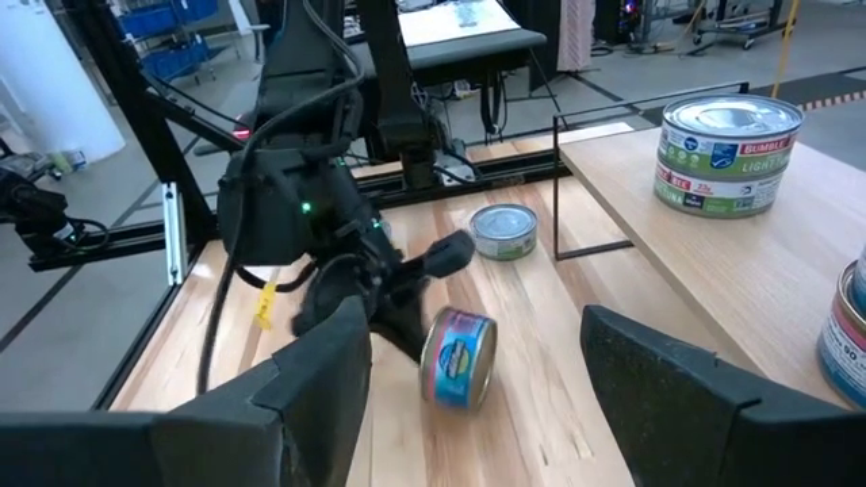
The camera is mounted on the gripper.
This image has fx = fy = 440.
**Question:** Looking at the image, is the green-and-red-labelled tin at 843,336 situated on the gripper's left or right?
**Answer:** Right.

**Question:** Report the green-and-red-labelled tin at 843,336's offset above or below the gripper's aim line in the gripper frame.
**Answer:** Down: 0.047 m.

